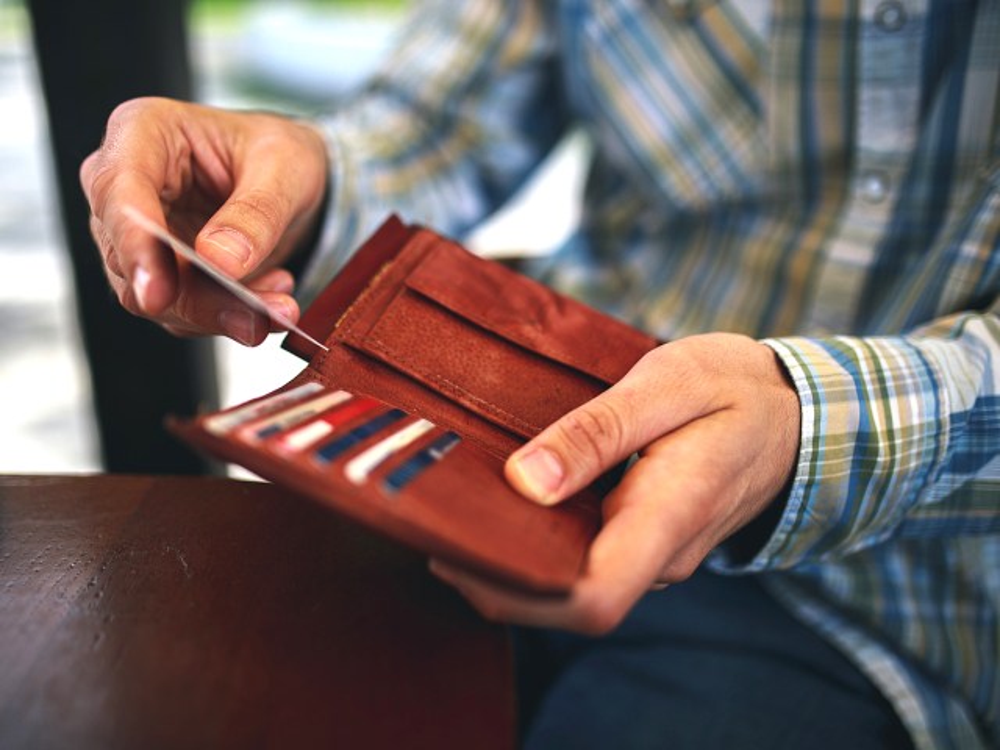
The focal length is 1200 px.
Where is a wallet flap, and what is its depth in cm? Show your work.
Pixel: (528, 313)
Edge pixels: (419, 266), (635, 360)
Span in the image = sqrt((635 - 419)**2 + (360 - 266)**2) = 236 px
Physical span ~ 7.9 cm
Distance = focal length * physical span / span in the image = 1200 * 7.9 / 236 = 40.2 cm
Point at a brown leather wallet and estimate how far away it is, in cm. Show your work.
Pixel: (433, 405)
Edge pixels: (171, 424), (611, 480)
Span in the image = sqrt((611 - 171)**2 + (480 - 424)**2) = 444 px
Physical span ~ 13.8 cm
Distance = focal length * physical span / span in the image = 1200 * 13.8 / 444 = 37.3 cm
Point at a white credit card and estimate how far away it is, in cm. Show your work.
Pixel: (216, 274)
Edge pixels: (124, 208), (328, 350)
Span in the image = sqrt((328 - 124)**2 + (350 - 208)**2) = 249 px
Physical span ~ 7.0 cm
Distance = focal length * physical span / span in the image = 1200 * 7.0 / 249 = 33.7 cm
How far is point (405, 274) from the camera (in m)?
0.402
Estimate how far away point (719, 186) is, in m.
0.543
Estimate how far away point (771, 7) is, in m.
0.501
